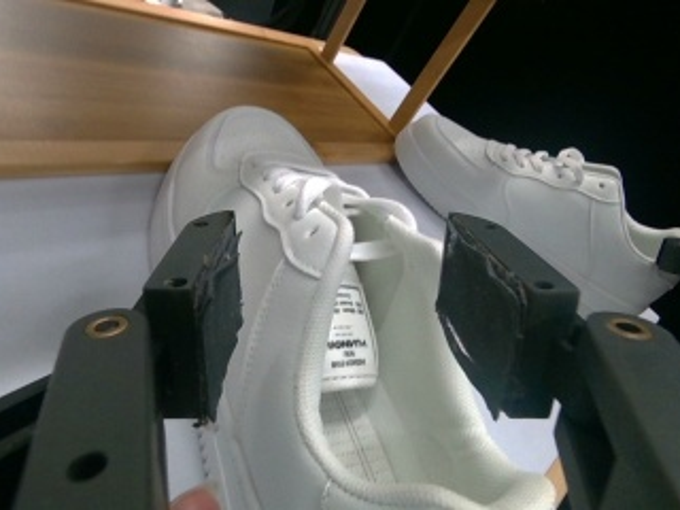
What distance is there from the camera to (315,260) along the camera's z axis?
149 mm

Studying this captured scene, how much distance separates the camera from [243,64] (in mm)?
449

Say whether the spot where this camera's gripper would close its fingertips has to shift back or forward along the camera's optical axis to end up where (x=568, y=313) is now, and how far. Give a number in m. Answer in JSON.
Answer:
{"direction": "back", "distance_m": 0.028}

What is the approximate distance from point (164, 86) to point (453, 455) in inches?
12.89

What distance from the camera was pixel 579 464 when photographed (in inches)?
2.86

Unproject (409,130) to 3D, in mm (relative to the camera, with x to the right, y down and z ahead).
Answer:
(66, -121, 453)

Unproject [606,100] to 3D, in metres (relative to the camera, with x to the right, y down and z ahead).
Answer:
(0.636, -0.369, 1.136)

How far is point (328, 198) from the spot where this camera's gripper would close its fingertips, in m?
0.08

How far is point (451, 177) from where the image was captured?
0.43 m

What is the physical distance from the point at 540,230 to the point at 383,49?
1.45 meters

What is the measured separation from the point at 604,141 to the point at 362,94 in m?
0.87

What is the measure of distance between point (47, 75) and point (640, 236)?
1.511ft

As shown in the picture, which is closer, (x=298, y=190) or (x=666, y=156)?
(x=298, y=190)

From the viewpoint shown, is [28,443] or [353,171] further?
[353,171]

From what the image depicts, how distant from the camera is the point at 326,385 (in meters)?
0.18

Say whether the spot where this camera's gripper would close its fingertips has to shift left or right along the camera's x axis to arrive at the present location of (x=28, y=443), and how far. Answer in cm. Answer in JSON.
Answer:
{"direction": "left", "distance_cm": 4.1}

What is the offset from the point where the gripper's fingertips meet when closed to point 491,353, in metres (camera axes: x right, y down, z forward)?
(0.031, 0.024, -0.016)

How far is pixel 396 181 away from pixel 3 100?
316mm

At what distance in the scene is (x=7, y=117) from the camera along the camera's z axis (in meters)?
0.25

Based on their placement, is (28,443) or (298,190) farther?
(298,190)

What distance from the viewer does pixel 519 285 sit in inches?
3.26

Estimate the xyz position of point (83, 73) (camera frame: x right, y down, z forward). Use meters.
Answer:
(-0.179, -0.127, 0.311)

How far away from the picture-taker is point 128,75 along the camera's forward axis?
0.34 meters

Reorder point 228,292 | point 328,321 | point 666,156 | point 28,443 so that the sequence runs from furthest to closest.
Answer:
point 666,156 → point 328,321 → point 228,292 → point 28,443

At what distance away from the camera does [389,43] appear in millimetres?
1643

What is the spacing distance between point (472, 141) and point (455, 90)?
1.00 meters

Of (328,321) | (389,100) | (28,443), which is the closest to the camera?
(28,443)
